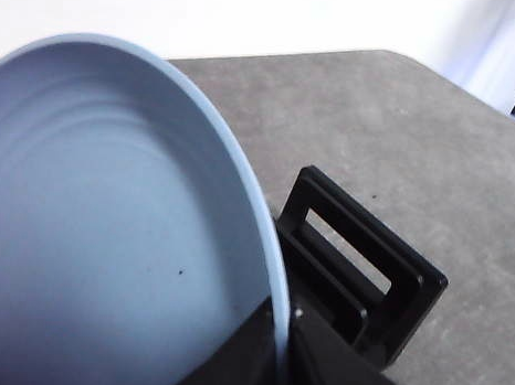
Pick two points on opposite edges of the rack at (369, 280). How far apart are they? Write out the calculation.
Actual size ~ 11.6 cm
Edges: (281, 213), (417, 327)
Size in the image = sqrt((417 - 281)**2 + (327 - 213)**2) = 177 px
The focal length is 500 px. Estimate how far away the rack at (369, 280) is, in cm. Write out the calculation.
Distance from the camera = focal length * actual size / size in the image = 500 * 11.6 / 177 = 32.8 cm
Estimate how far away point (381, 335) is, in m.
0.30
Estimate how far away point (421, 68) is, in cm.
78.8
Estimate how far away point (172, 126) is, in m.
0.15
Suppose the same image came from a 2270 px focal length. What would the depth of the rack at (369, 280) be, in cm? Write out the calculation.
Distance from the camera = focal length * actual size / size in the image = 2270 * 11.6 / 177 = 148.8 cm
